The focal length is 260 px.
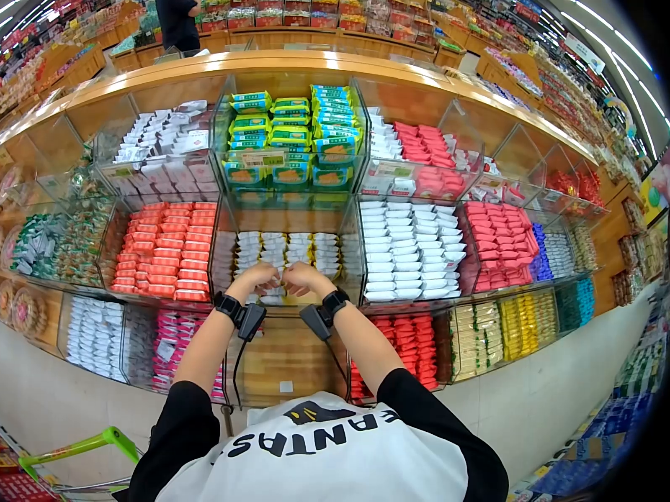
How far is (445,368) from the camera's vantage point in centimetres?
67.7

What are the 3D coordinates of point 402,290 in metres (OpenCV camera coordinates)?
(0.143, 0.082, 0.519)

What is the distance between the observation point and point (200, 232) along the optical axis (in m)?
0.494

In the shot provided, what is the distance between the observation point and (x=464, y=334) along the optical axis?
2.211ft

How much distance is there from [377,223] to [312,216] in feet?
0.756

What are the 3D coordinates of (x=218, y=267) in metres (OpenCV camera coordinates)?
(-0.298, 0.044, 0.615)

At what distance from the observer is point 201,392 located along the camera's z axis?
0.297 m

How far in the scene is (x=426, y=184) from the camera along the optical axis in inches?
23.06

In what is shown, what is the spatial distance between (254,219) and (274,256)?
0.123 m

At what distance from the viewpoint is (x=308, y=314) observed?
463 millimetres

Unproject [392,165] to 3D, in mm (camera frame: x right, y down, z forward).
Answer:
(118, -169, 488)

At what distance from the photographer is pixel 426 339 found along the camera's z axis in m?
0.701

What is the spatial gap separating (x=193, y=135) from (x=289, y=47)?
0.527 m

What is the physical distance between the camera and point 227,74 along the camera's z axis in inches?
17.81

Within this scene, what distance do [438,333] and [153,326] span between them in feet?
2.882

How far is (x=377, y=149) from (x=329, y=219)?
268 millimetres

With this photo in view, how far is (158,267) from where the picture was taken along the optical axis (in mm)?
436

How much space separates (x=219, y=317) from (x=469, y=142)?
88.8 centimetres
